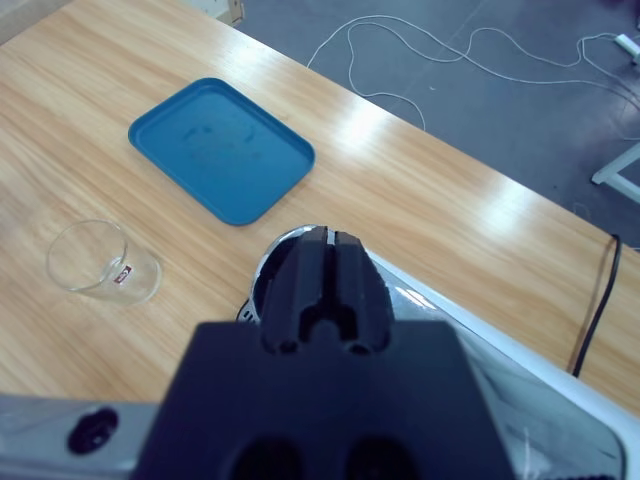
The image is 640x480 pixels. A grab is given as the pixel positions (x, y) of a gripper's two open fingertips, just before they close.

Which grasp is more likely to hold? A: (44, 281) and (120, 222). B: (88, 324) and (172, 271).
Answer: A

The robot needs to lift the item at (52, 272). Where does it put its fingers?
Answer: [[60, 296], [143, 241]]

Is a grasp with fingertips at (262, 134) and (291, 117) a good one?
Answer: Yes

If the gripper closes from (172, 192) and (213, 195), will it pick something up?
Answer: No

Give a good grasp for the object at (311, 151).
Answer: [[170, 188], [187, 175]]

